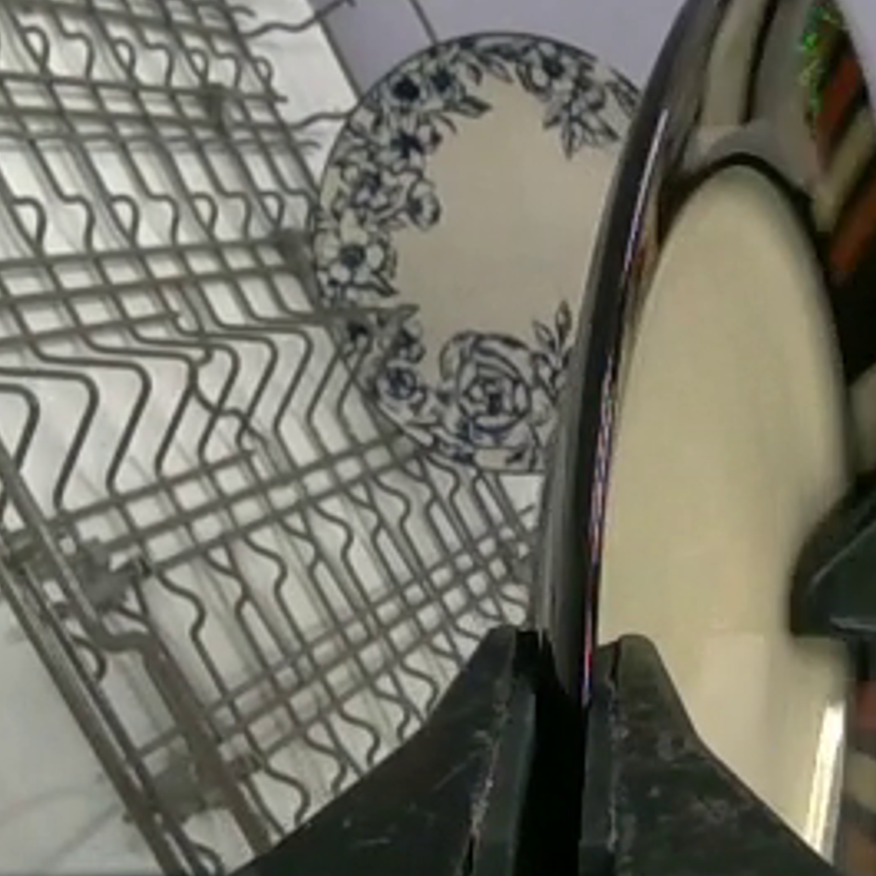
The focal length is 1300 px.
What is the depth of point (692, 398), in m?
0.223
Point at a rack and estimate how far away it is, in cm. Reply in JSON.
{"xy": [11, 34], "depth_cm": 55.8}
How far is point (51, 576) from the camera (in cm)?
45.4
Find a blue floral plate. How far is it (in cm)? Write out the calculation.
Position in the image: (467, 176)
Edges: (404, 429), (507, 35)
Apparent size = sqrt((507 - 404)**2 + (429 - 35)**2) = 407 px
True size ~ 20.7 cm
Depth = focal length * true size / apparent size = 1300 * 20.7 / 407 = 66.1 cm
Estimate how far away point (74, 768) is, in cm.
43.5
